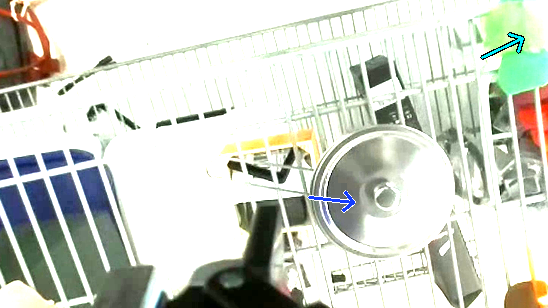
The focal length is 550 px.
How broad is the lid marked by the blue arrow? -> 10.1 centimetres
